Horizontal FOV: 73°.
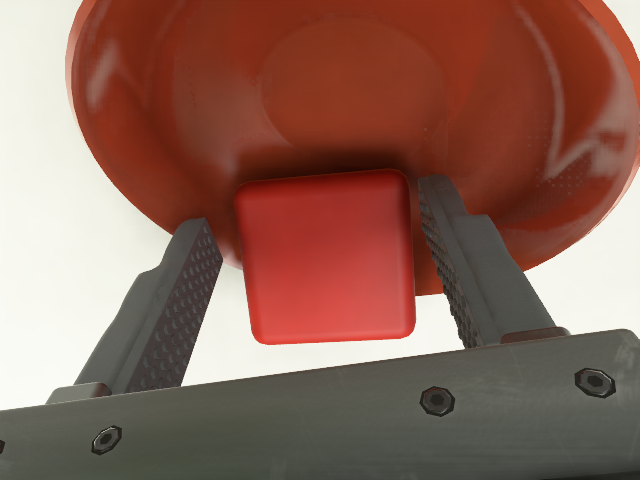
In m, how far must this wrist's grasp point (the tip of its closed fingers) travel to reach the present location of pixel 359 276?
0.026

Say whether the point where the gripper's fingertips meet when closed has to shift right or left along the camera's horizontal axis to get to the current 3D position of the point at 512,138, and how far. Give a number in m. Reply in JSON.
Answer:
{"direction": "right", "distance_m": 0.061}

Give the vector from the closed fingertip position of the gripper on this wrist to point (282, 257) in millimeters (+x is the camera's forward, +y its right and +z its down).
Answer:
(3, -12, 13)

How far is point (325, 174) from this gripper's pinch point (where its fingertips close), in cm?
1.7

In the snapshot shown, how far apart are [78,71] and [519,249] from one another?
13.5cm

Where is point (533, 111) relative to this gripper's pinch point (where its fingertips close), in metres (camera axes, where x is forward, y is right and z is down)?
(-0.034, 0.062, -0.029)

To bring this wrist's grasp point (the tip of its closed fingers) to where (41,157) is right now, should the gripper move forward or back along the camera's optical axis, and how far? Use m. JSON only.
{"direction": "forward", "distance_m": 0.020}

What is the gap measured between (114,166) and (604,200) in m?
0.136

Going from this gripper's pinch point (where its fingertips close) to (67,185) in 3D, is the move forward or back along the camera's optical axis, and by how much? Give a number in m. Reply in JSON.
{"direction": "forward", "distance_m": 0.027}

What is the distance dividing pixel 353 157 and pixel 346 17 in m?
0.055

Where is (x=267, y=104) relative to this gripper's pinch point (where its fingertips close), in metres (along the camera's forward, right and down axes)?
(-0.010, -0.016, -0.039)

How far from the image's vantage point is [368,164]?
163mm

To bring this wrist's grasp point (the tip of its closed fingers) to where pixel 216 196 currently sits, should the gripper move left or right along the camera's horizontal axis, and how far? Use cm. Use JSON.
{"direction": "left", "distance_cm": 3.8}

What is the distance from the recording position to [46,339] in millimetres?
232

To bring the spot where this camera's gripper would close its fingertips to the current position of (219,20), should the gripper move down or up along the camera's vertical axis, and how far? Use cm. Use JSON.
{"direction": "up", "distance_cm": 5.1}

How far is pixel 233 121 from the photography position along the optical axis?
14.8cm

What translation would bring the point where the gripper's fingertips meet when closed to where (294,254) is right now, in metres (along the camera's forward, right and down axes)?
(0.002, -0.007, 0.012)

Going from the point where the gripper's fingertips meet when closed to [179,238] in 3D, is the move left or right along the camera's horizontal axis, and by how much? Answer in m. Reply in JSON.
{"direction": "left", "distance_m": 0.044}

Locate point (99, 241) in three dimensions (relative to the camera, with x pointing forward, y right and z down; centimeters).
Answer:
(19.6, -10.1, 0.1)

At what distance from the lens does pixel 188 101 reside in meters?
0.138
